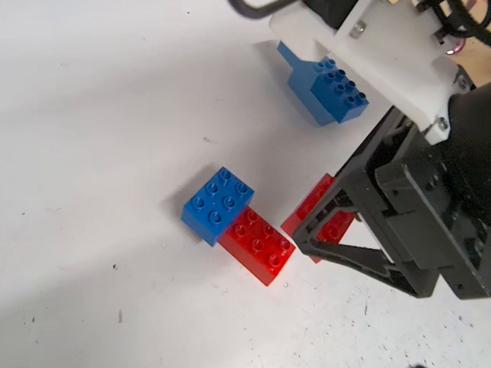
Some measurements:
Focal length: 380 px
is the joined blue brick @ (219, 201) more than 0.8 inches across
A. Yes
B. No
A
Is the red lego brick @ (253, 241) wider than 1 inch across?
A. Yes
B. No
A
